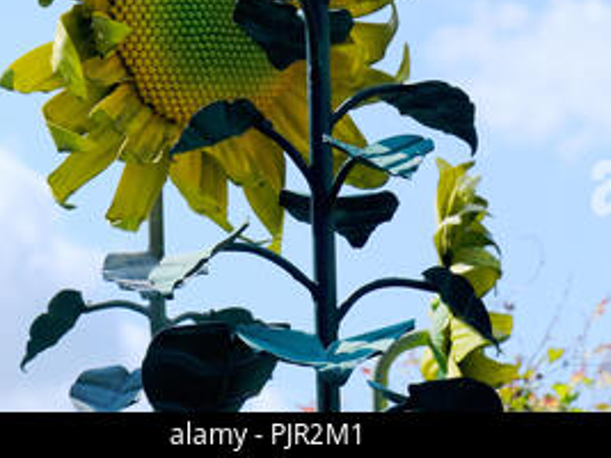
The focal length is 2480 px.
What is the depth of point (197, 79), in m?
4.108
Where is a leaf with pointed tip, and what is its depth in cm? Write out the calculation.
Position in the image: (316, 351)
Edge pixels: (236, 333), (408, 330)
Span in the image = sqrt((408 - 236)**2 + (333 - 330)**2) = 172 px
True span ~ 24.7 cm
Distance from the camera = focal length * true span / span in the image = 2480 * 24.7 / 172 = 356.1 cm
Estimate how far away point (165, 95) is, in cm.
412.4
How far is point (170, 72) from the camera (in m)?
4.106
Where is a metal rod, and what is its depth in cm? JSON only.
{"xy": [319, 133], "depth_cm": 380.2}
